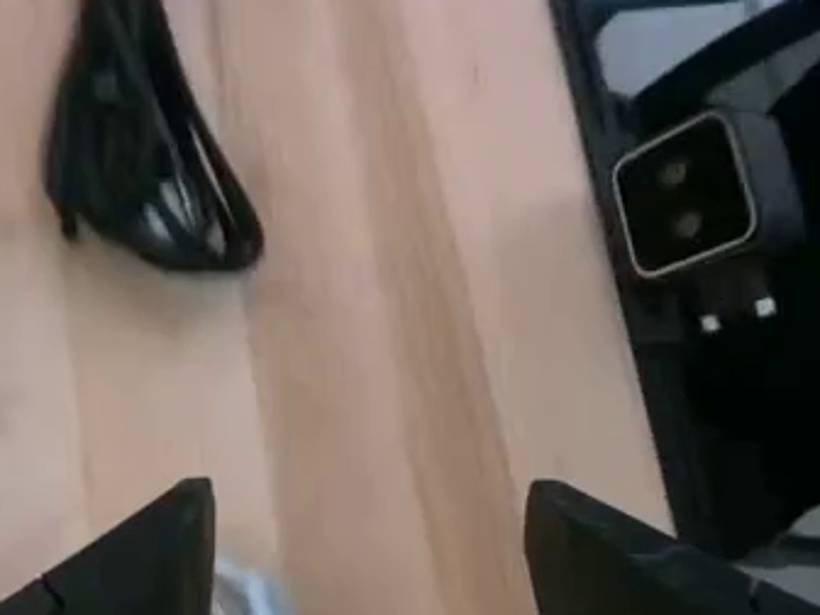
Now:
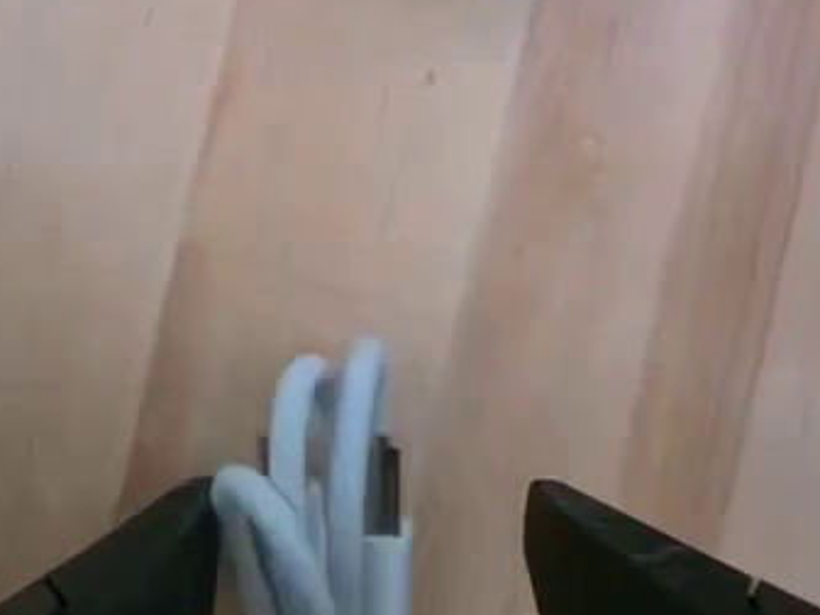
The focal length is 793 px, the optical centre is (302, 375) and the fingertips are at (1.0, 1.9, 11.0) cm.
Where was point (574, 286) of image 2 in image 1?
[348, 485]
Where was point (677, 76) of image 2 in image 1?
[358, 327]
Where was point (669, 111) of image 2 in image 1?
[364, 350]
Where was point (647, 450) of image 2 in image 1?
[452, 579]
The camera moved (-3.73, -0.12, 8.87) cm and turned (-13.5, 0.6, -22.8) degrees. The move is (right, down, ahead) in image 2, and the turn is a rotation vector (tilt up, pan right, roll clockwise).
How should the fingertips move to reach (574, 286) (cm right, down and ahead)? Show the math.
In image 1: (348, 485)
Lens distortion: small
With the camera's turn undone = (348, 485) rotated by (13.5, -0.6, 22.8) degrees = (330, 310)
Parallax in x = 330 - 574 = -244 px
Pixels from centre = 330 - 302 = 28 px
Depth = (focal length × move right - pixels from centre × move ahead) / parallax = (793 × (-3.73) - 28 × 8.87) / (-244) = (-2957.89 - 248.36) / (-244) = -3206.25 / (-244) = 13.1 cm
Right of the camera = (x - centre x) × depth / focal length = (574 - 302) × 13.1 / 793 = 4.5 cm
Down from the camera = (y - centre y) × depth / focal length = (286 - 375) × 13.1 / 793 = -1.5 cm
From the fingertips = (right, down, depth) - fingertips = (4.5, -1.5, 13.1) - (1.0, 1.9, 11.0) = (3.5, -3.4, 2.1) cm
Between the fingers? no
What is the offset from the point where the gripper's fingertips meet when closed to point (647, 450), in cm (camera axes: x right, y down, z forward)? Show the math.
In image 1: (452, 579)
Lens distortion: small
With the camera's turn undone = (452, 579) rotated by (13.5, -0.6, 22.8) degrees = (387, 431)
Parallax in x = 387 - 647 = -260 px
Pixels from centre = 387 - 302 = 85 px
Depth = (focal length × move right - pixels from centre × move ahead) / parallax = (793 × (-3.73) - 85 × 8.87) / (-260) = (-2957.89 - 753.95) / (-260) = -3711.84 / (-260) = 14.3 cm
Right of the camera = (x - centre x) × depth / focal length = (647 - 302) × 14.3 / 793 = 6.2 cm
Down from the camera = (y - centre y) × depth / focal length = (450 - 375) × 14.3 / 793 = 1.4 cm
From the fingertips = (right, down, depth) - fingertips = (6.2, 1.4, 14.3) - (1.0, 1.9, 11.0) = (5.2, -0.5, 3.3) cm
Between the fingers? no
